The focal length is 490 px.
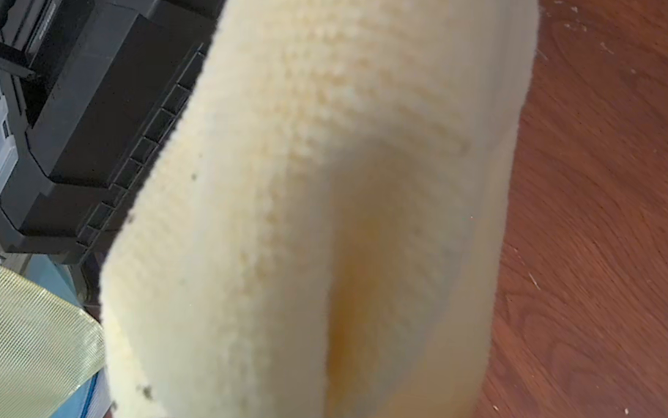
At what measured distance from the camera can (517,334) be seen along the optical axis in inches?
13.16

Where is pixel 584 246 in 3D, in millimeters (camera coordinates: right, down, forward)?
(146, 18, 309)

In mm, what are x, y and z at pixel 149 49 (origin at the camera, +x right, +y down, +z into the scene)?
(-137, -110, 343)

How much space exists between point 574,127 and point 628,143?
0.029m

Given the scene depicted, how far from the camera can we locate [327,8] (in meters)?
0.058

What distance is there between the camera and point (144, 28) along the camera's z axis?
328 mm

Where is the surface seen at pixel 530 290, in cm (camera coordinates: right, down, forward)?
(12.1, 4.5, 32.8)

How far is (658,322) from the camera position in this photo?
0.954 feet

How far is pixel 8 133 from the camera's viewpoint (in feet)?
1.342

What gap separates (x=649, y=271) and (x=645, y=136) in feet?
0.228

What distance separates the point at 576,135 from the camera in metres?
0.310

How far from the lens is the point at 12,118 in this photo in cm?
40.4

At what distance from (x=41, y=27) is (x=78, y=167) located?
113mm

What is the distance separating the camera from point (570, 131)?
12.28 inches

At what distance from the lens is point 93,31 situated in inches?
13.06
